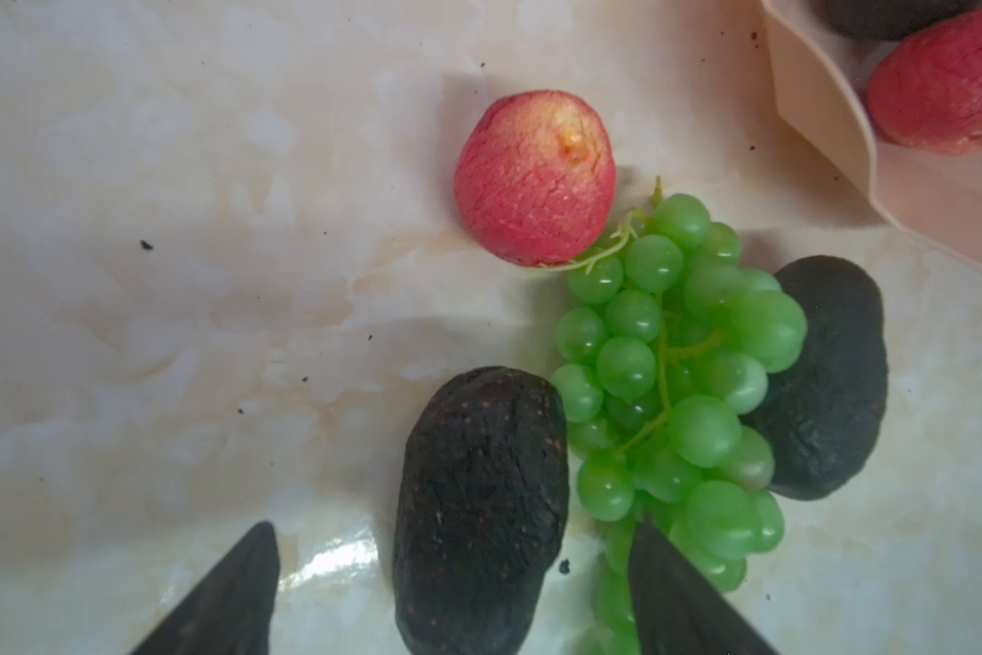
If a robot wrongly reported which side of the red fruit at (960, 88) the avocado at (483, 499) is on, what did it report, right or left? right
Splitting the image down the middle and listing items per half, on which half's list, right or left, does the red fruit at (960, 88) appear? right
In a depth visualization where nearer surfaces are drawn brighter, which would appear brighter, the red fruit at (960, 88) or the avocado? the avocado
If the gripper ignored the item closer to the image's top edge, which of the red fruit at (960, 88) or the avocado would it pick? the avocado
